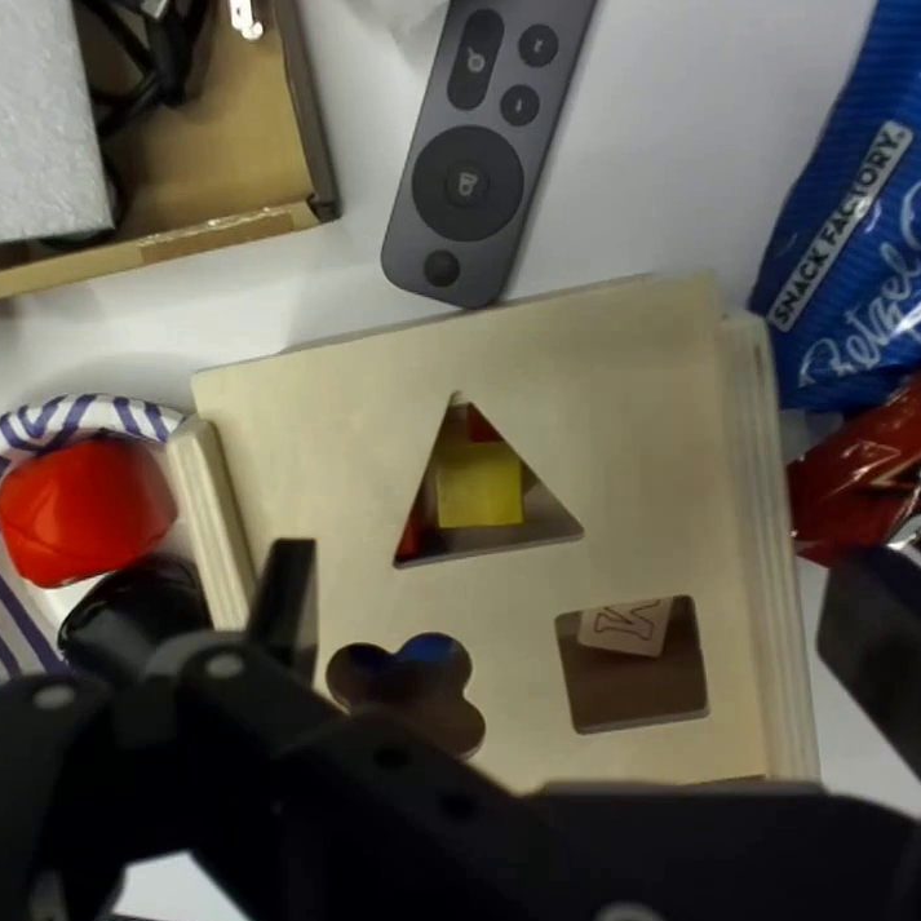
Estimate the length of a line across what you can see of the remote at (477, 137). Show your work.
True size: about 4.6 cm
Edge pixels: (418, 120), (545, 158)
Apparent size = sqrt((545 - 418)^2 + (158 - 120)^2) = 133 px
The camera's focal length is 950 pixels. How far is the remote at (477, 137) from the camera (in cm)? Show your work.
Depth = focal length * true size / apparent size = 950 * 4.6 / 133 = 32.9 cm
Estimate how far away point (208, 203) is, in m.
0.352
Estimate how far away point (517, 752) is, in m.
0.259
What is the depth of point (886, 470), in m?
0.285
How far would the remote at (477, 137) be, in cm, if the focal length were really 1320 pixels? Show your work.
Depth = focal length * true size / apparent size = 1320 * 4.6 / 133 = 45.7 cm
